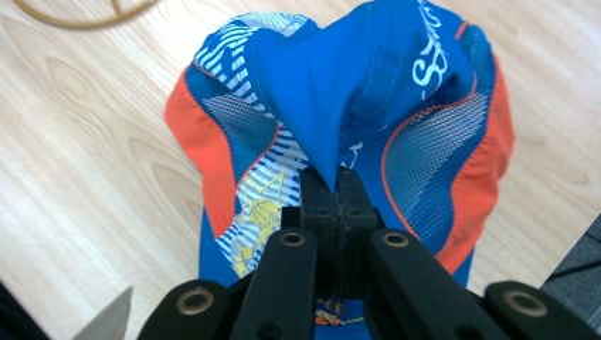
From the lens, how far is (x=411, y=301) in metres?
0.05

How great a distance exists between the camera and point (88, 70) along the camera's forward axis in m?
0.24

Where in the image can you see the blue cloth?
(369, 91)

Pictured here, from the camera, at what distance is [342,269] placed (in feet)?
0.27

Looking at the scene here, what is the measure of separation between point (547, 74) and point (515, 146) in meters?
0.07

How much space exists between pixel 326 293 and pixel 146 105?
0.22m

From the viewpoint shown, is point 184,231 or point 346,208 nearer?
point 346,208

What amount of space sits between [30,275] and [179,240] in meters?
0.11

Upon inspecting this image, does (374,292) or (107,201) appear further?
(107,201)

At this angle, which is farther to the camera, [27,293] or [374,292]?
[27,293]

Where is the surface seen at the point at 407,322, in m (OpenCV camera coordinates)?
(0.018, 0.026, 0.053)

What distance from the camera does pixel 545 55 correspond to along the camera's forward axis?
0.825 feet

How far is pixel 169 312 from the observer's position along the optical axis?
53 millimetres

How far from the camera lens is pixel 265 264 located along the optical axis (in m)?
0.06

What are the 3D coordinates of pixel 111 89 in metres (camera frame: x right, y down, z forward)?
(-0.149, -0.063, 0.242)

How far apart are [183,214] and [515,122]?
267 mm

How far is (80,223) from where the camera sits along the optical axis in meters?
0.22

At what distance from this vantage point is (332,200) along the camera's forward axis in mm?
90
